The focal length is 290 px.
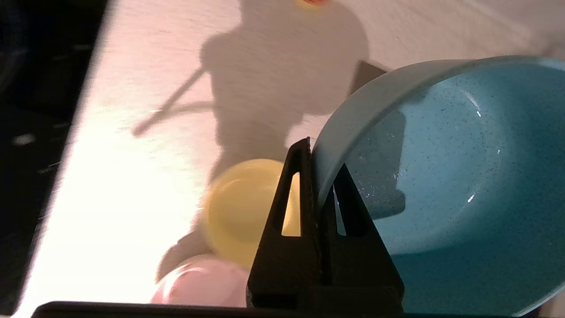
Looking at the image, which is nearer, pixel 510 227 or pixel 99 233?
pixel 510 227

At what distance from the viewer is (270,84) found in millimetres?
348

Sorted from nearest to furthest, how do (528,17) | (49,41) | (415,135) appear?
(415,135) → (49,41) → (528,17)

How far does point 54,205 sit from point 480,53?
60.0cm

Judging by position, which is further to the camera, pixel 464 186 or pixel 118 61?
pixel 118 61

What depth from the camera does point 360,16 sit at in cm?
37.6

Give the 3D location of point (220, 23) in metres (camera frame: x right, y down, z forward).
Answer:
(-0.071, -0.159, 0.324)

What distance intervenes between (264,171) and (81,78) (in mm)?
209

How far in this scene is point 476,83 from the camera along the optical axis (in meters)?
0.129

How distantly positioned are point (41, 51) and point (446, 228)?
1.238 ft

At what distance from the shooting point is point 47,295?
0.304 meters

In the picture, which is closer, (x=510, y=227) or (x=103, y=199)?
(x=510, y=227)

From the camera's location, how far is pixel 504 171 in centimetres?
14.9

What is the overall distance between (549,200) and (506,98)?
2.19 inches

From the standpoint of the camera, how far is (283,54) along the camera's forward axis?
35.0 cm

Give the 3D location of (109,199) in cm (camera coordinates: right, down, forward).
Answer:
(-18.7, 3.9, 30.8)

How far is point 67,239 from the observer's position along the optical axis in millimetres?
302

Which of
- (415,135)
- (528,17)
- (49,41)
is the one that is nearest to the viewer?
(415,135)

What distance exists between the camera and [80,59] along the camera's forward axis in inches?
11.33

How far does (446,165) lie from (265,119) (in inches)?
9.07

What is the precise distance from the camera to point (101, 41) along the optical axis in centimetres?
29.2

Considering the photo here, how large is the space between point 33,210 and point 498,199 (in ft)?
1.291

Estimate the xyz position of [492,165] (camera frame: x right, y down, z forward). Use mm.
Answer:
(111, 1, 151)
